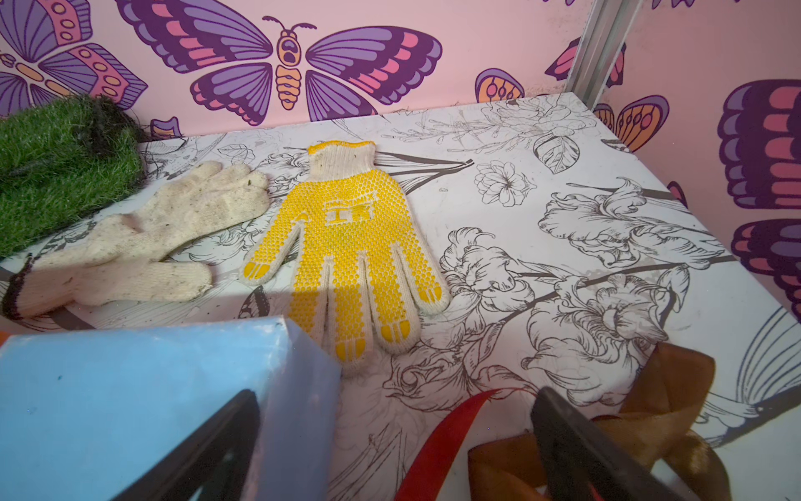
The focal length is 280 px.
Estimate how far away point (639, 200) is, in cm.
24.9
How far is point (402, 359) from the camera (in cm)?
18.3
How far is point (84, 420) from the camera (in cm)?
10.0
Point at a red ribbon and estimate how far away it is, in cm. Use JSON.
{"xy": [442, 442], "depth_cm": 14.7}
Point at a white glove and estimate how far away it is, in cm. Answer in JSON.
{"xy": [143, 242], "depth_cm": 25.6}
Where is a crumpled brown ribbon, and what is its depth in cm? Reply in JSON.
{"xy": [676, 390], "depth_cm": 14.2}
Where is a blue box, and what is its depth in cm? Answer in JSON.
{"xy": [130, 390], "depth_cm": 10.5}
